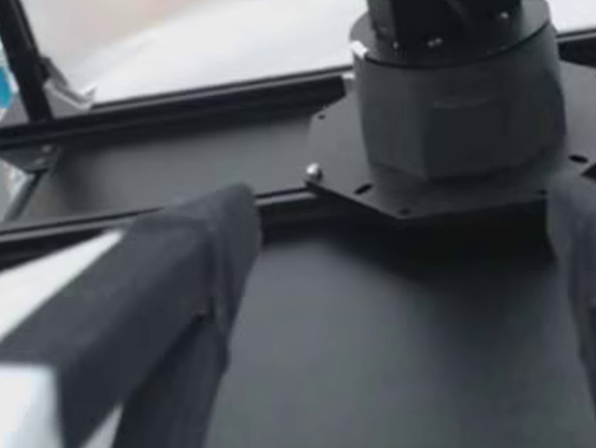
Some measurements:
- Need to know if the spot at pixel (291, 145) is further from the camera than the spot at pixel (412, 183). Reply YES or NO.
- YES.
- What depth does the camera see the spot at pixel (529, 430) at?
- 47.2 centimeters.
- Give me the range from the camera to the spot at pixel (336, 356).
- 54.4 centimeters.
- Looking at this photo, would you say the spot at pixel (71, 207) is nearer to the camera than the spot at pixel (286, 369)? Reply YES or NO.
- NO.
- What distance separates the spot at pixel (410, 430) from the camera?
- 48.8 centimeters.
